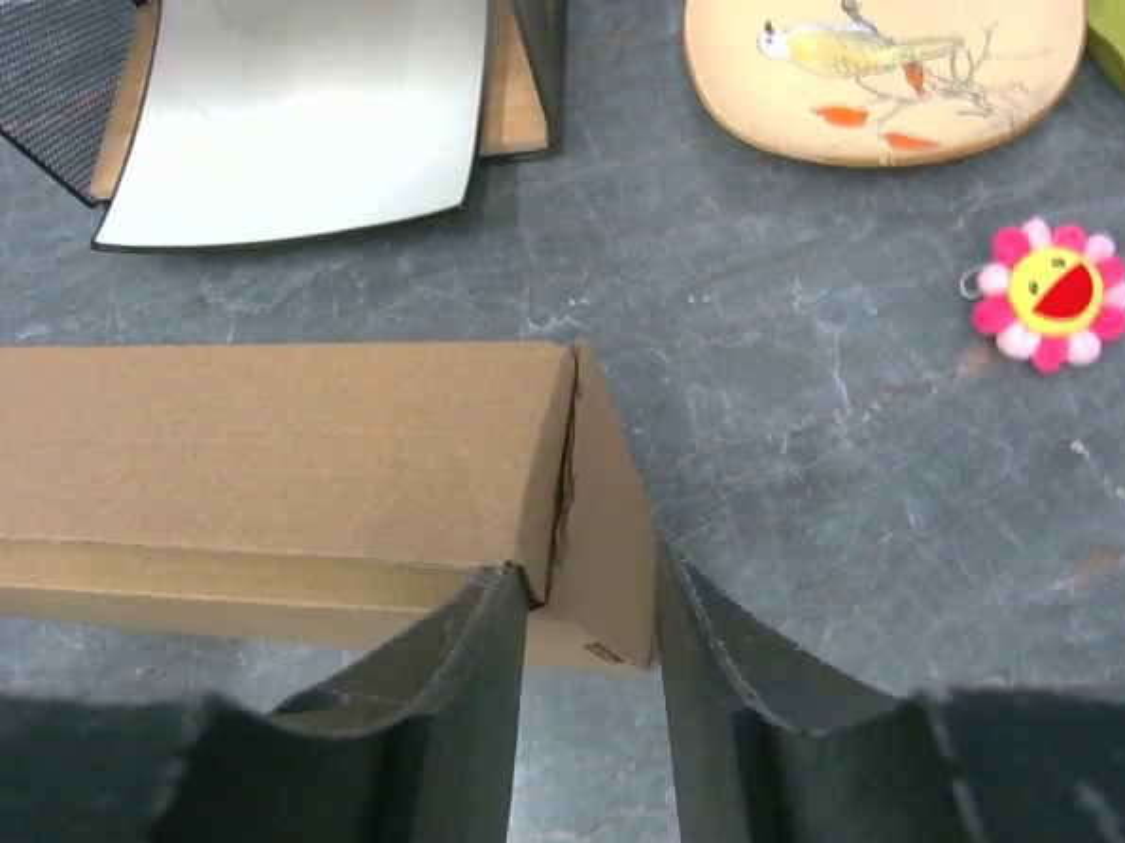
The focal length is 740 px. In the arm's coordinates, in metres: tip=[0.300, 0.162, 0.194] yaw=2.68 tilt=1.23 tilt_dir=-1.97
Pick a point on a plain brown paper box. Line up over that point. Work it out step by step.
Plain brown paper box: at (284, 492)
Going straight down, the gripper lands at: (678, 651)
Offset right in the image ~ -0.060 m
Offset up in the image ~ 0.013 m
Image right, in the arm's axes = (cos(yaw), sin(yaw)) = (cos(2.68), sin(2.68)) = (-0.895, 0.445)
Image up, in the arm's axes = (-sin(yaw), cos(yaw)) = (-0.445, -0.895)
Move = offset right * image right + offset up * image up = -0.060 * (-0.895, 0.445) + 0.013 * (-0.445, -0.895) = (0.048, -0.038) m
New position = tip + move = (0.300, 0.162) + (0.048, -0.038) = (0.348, 0.124) m
Distance to move = sqrt(0.048**2 + (-0.038)**2) = 0.061 m
Already lined up (within 0.02 m)? 0.061 >= 0.02, so no
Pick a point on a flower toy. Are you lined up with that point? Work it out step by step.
Flower toy: at (1052, 297)
Going straight down, the gripper lands at: (678, 651)
Offset right in the image ~ 0.171 m
Offset up in the image ~ 0.141 m
Image right, in the arm's axes = (cos(yaw), sin(yaw)) = (cos(2.68), sin(2.68)) = (-0.895, 0.445)
Image up, in the arm's axes = (-sin(yaw), cos(yaw)) = (-0.445, -0.895)
Move = offset right * image right + offset up * image up = 0.171 * (-0.895, 0.445) + 0.141 * (-0.445, -0.895) = (-0.216, -0.050) m
New position = tip + move = (0.300, 0.162) + (-0.216, -0.050) = (0.084, 0.112) m
Distance to move = sqrt((-0.216)**2 + (-0.050)**2) = 0.222 m
Lined up (within 0.02 m)? 0.222 >= 0.02, so no
